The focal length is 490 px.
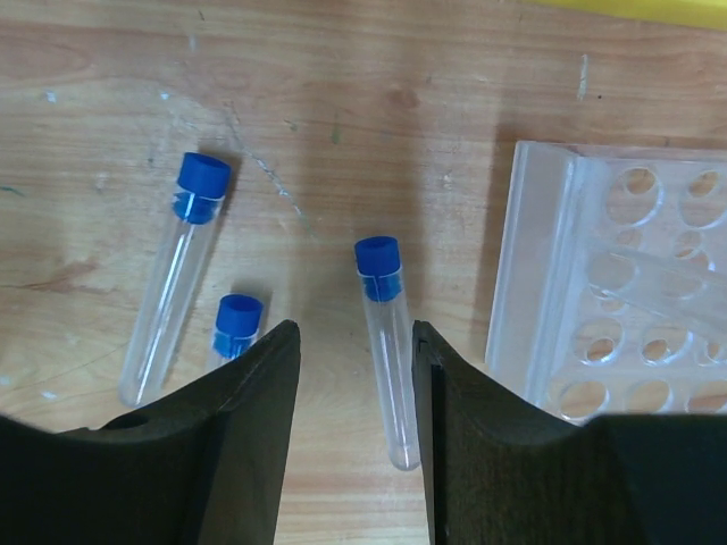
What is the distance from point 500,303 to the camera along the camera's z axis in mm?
155

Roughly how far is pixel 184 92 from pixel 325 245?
57 millimetres

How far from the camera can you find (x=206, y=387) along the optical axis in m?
0.093

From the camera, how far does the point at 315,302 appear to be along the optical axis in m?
0.155

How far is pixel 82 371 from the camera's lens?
0.160 m

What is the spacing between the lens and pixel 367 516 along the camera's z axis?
188 millimetres

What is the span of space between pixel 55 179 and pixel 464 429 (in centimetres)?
13.1

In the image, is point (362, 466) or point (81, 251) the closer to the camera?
point (81, 251)

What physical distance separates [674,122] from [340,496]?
0.168 m

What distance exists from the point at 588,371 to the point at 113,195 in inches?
5.66

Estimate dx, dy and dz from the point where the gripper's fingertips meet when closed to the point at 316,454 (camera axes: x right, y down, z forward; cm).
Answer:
(-1.5, 4.7, 2.7)

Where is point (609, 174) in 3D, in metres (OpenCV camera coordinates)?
(0.057, -0.023, 0.110)

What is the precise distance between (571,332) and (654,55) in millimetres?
80

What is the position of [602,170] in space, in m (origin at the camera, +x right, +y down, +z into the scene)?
(0.054, -0.023, 0.109)

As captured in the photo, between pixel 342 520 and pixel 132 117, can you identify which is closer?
pixel 132 117

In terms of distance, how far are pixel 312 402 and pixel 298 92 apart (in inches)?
3.94

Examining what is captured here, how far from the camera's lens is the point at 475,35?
128 millimetres

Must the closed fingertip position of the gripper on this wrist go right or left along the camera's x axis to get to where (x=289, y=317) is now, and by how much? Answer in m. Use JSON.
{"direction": "left", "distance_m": 0.021}

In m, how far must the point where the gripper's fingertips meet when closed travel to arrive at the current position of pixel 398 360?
0.023

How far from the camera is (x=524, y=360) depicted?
0.135 m

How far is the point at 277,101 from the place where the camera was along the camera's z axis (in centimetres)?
13.2

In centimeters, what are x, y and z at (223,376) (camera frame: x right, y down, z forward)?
(-2.8, 2.1, 9.8)

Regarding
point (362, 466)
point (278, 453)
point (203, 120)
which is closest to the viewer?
point (278, 453)

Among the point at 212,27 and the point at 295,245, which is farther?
the point at 295,245

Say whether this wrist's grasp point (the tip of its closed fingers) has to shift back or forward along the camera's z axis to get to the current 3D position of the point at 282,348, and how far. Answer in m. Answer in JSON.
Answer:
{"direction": "back", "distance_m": 0.031}

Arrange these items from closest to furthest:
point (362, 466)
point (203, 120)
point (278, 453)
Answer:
point (278, 453) < point (203, 120) < point (362, 466)

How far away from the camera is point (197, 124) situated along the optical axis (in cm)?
13.4
